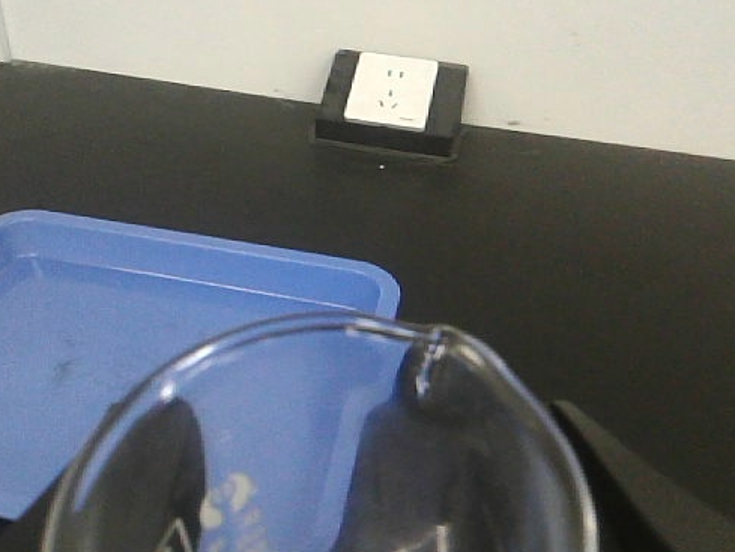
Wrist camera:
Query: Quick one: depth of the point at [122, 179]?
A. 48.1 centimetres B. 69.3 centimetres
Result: B.
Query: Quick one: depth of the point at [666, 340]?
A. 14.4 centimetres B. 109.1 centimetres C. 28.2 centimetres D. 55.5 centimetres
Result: D.
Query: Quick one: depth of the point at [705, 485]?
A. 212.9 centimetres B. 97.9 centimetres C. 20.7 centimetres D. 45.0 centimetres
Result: D.
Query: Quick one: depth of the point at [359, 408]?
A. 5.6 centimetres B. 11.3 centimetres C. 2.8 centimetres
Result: B.
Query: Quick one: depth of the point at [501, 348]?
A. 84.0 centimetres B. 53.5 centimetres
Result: B.
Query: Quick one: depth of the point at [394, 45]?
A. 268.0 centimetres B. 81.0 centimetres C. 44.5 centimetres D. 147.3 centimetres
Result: B.
